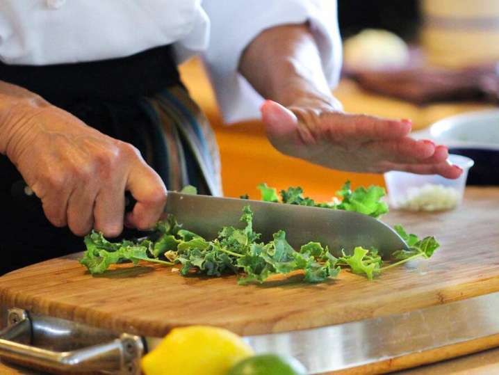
Judging from the image, the clear plastic container is about 6.6 cm long.
The camera is separated from the knife by 101.1 cm.
